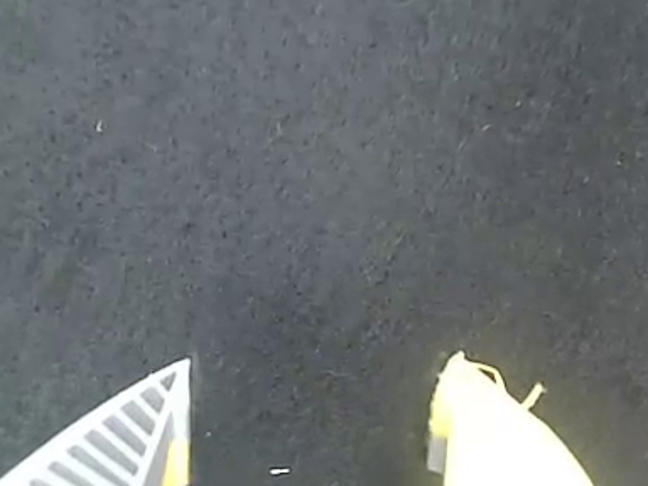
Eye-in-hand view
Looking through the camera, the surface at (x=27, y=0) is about 5.5 inches away.
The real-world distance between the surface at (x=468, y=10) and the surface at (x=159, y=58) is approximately 2.6 inches.
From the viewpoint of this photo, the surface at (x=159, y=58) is 5.8 inches away.
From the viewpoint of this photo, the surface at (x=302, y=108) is 6.1 inches away.
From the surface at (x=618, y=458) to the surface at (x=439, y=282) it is 2.4 inches.
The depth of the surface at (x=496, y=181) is 6.6 inches.
